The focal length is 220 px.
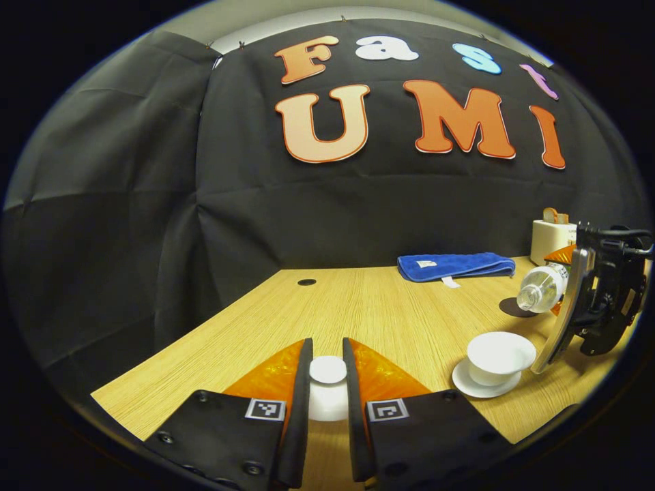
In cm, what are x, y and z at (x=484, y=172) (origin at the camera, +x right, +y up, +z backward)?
(47.9, 25.8, -50.7)

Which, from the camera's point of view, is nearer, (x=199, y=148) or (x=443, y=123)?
(x=443, y=123)

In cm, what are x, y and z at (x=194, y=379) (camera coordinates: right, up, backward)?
(-17.8, -20.3, -19.8)

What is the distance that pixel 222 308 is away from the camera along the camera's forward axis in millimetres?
723

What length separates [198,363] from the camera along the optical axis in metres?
0.237

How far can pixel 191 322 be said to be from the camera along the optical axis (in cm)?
56.0

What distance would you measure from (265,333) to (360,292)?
26.7cm

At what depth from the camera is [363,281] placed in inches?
23.56

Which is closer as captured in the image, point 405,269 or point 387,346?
point 387,346

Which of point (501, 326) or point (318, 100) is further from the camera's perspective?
point (318, 100)

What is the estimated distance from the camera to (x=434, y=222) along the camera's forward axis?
608mm

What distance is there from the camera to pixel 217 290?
2.339 ft

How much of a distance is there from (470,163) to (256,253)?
769 millimetres

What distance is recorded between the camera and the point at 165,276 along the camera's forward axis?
19.26 inches

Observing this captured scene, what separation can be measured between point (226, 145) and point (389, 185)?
55.8 centimetres

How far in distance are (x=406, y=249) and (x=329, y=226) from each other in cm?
26.0

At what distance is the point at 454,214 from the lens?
0.581 m
